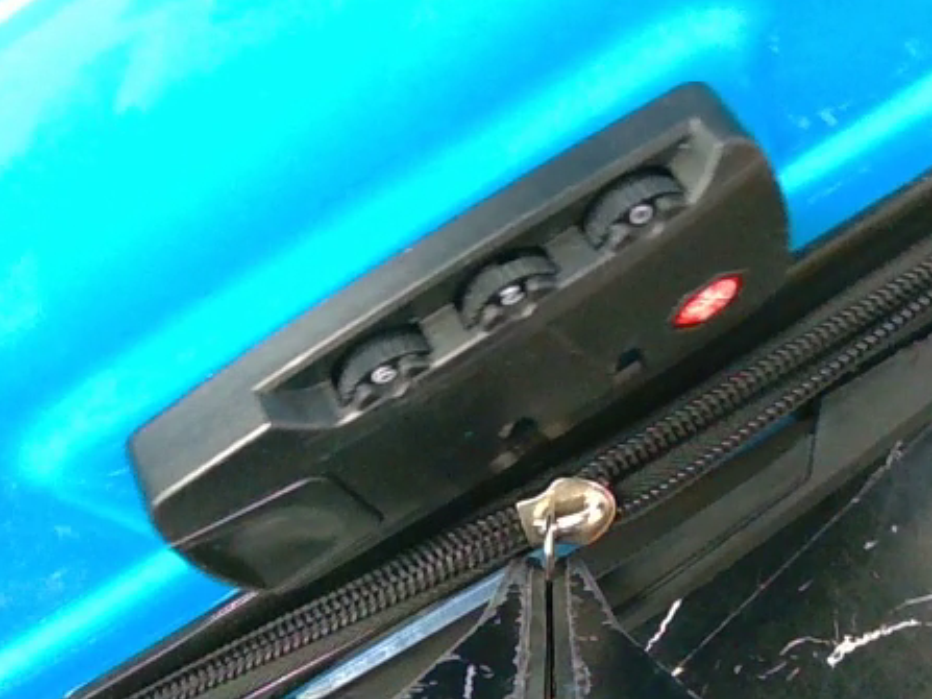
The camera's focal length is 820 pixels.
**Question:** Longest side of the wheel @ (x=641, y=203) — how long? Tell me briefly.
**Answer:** The longest side of the wheel @ (x=641, y=203) is approximately 13 mm.

